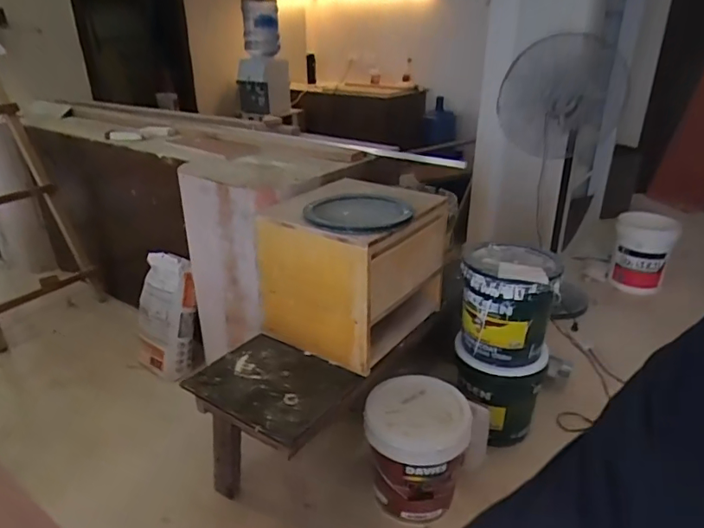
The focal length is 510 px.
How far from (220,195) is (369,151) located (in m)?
0.622

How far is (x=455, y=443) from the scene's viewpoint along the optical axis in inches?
54.07

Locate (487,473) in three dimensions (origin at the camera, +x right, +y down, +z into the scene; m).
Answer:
(0.470, 0.728, 1.777)

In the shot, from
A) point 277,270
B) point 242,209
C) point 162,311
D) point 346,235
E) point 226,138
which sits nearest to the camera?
point 346,235

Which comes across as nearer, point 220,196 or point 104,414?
point 220,196

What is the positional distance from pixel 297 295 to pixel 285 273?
0.073 m

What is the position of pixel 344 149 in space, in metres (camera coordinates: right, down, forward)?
(-0.030, -0.468, 2.089)

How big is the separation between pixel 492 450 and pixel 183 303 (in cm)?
130.2

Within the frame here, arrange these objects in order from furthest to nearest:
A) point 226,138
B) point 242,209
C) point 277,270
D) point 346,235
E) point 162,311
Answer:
point 226,138 → point 162,311 → point 242,209 → point 277,270 → point 346,235

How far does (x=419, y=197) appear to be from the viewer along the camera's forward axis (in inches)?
61.53

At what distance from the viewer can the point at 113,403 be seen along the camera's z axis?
2089mm

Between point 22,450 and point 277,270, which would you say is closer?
point 277,270

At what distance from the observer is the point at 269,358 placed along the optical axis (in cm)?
149.6

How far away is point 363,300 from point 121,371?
144.2 centimetres

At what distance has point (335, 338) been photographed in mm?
1522

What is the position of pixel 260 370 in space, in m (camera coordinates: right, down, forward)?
(-0.260, 0.304, 1.457)

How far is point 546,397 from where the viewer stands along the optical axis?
6.312 ft

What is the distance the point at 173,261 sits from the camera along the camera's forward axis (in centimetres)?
214.1

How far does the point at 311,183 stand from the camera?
1854 millimetres

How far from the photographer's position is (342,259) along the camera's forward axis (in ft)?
4.380

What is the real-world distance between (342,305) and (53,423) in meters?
1.339

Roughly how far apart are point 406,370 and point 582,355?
2.642ft

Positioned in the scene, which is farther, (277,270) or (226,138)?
(226,138)
